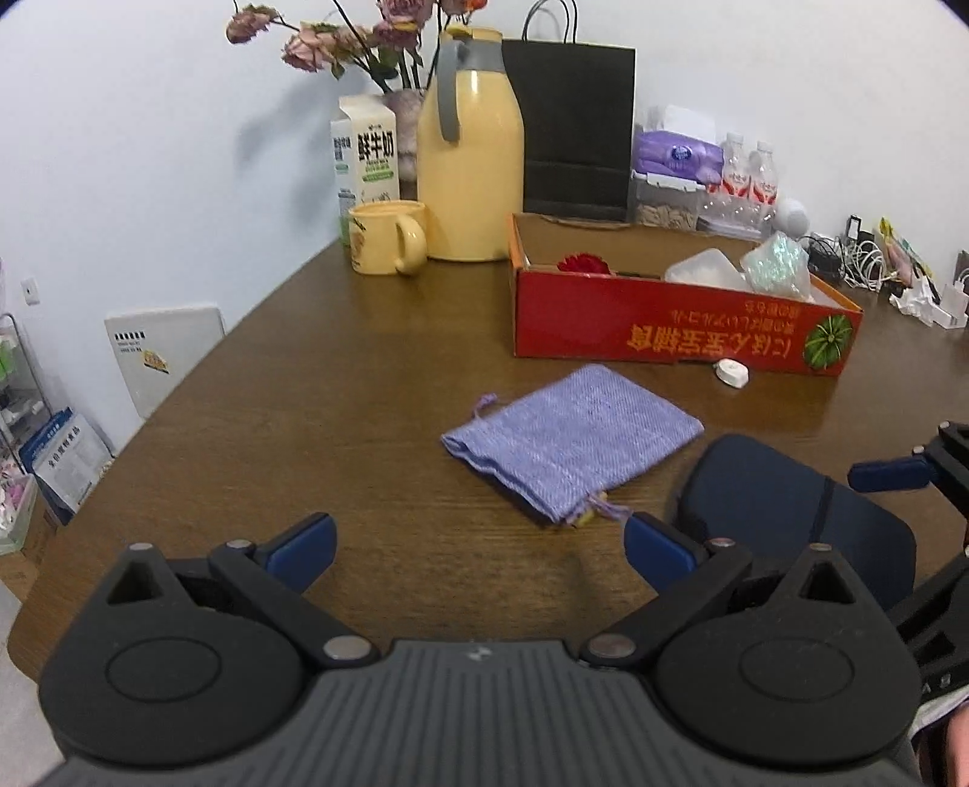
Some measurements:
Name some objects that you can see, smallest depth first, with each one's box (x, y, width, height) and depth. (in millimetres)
purple fabric pouch: [442, 365, 261, 158], 256 mm
clear plastic bag: [741, 232, 70, 69], 293 mm
red cardboard box: [509, 214, 354, 162], 317 mm
small white object: [715, 359, 34, 30], 319 mm
small white object: [663, 248, 88, 44], 354 mm
yellow thermos jug: [417, 25, 107, 237], 460 mm
yellow mug: [349, 200, 78, 75], 490 mm
milk carton: [331, 95, 68, 150], 526 mm
flower vase: [383, 88, 41, 112], 546 mm
black paper bag: [503, 3, 132, 218], 551 mm
purple tissue pack: [632, 130, 92, 55], 561 mm
clear plastic bottle: [749, 141, 29, 80], 633 mm
clear plastic bottle: [719, 133, 32, 66], 642 mm
small white object: [773, 197, 37, 42], 647 mm
small white object: [105, 306, 119, 113], 936 mm

